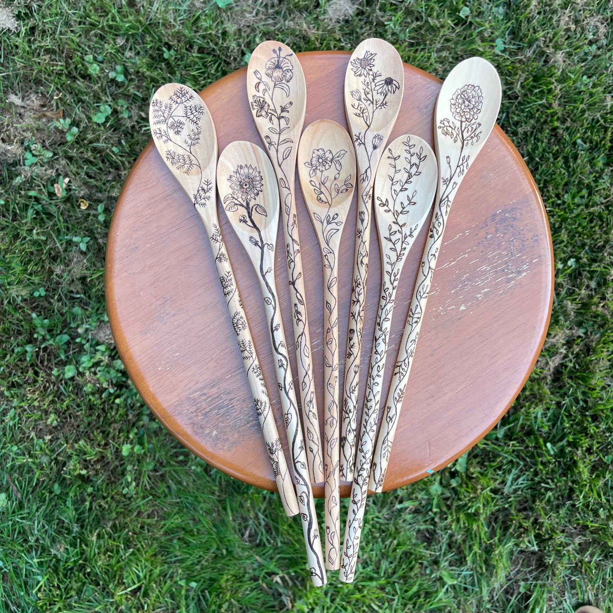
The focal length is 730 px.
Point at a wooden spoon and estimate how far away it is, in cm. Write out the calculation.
Location: (328, 229)
Edges: (326, 119), (334, 566)
Size in the image = √((334 − 326)² + (566 − 119)²) = 447 px
Actual size ≈ 32.8 cm
Distance from the camera = focal length × actual size ÷ size in the image = 730 × 32.8 ÷ 447 = 53.6 cm
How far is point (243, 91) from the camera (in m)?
0.547
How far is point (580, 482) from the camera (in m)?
0.716
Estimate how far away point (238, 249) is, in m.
0.543
